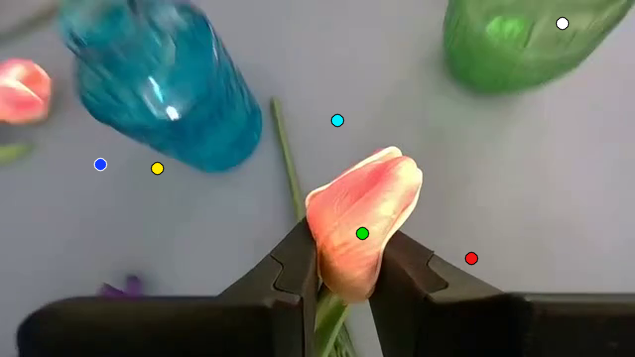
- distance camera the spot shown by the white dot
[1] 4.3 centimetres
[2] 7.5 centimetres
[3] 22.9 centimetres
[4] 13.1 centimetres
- 4
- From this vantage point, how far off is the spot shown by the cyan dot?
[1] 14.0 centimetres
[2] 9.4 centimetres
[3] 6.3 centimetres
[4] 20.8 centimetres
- 4
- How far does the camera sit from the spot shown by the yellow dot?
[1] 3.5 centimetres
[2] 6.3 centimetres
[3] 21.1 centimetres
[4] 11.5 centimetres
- 3
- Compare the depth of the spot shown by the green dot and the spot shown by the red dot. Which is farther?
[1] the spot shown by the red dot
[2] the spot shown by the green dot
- 1
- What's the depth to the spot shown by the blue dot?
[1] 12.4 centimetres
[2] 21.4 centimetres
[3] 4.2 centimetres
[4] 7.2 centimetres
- 2
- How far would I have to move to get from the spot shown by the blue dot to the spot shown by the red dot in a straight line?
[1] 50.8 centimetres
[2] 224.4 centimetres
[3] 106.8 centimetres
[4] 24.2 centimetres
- 4
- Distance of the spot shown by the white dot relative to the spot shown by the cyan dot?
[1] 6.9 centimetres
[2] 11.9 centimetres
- 2
